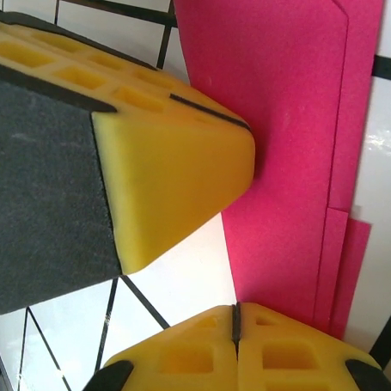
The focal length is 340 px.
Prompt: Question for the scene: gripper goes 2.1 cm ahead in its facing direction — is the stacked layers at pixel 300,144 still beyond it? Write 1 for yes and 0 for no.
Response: 0

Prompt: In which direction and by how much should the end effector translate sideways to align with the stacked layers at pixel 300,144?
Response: 1.4 cm right

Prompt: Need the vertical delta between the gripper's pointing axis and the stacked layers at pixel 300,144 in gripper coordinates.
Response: 4.8 cm up

